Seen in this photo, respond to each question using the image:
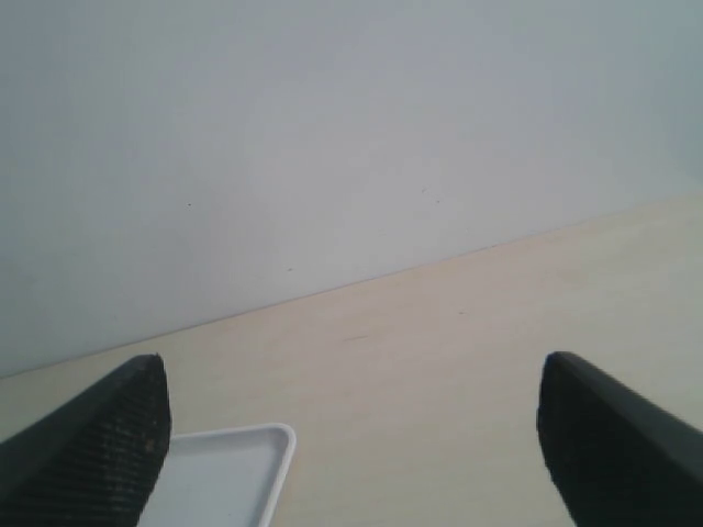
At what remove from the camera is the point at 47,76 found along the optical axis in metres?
0.62

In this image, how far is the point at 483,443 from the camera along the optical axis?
0.41m

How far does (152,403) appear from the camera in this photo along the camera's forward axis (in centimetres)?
11.0

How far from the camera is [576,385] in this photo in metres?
0.10

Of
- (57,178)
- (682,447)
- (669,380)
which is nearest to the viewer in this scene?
(682,447)

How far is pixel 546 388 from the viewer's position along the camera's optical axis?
117mm

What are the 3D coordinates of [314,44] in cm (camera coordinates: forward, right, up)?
(61.1, -3.9, 22.3)

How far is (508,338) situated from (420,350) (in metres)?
0.09

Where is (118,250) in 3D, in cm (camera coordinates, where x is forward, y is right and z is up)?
(70.2, -29.8, -1.1)

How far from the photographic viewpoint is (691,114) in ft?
2.14

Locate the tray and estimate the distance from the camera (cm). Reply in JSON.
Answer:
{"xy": [230, 478], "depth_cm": 44.7}

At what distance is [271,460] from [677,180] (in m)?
0.59

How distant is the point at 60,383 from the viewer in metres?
0.70

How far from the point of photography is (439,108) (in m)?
0.64

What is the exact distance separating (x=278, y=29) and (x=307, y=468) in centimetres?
45.3

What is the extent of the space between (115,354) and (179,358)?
0.12 m

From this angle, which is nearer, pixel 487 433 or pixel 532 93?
pixel 487 433
